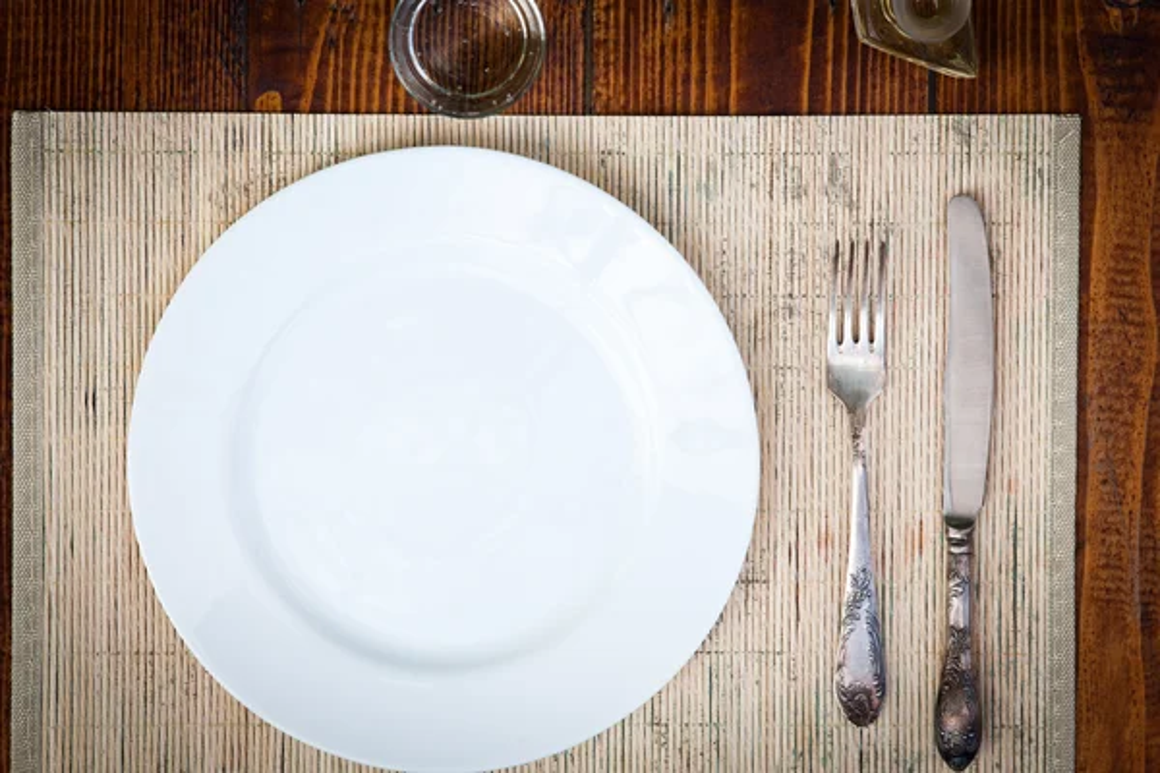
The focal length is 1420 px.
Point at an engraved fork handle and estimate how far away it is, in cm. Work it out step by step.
Pixel: (861, 609)
Edges: (861, 412), (861, 725)
Span in pixels = 725 − 412 = 313 px
Real span ≈ 13.4 cm
Distance = focal length × real span / span in pixels = 1420 × 13.4 / 313 = 60.8 cm
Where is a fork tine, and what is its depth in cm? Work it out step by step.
Pixel: (880, 300)
Edges: (878, 350), (882, 240)
Span in pixels = √((882 − 878)² + (350 − 240)²) = 110 px
Real span ≈ 4.7 cm
Distance = focal length × real span / span in pixels = 1420 × 4.7 / 110 = 60.7 cm
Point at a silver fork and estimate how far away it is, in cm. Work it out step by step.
Pixel: (857, 399)
Edges: (853, 244), (861, 723)
Span in pixels = √((861 − 853)² + (723 − 244)²) = 479 px
Real span ≈ 20.6 cm
Distance = focal length × real span / span in pixels = 1420 × 20.6 / 479 = 61.1 cm
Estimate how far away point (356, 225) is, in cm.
59.1
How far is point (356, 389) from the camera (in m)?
0.602
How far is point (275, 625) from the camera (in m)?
0.594
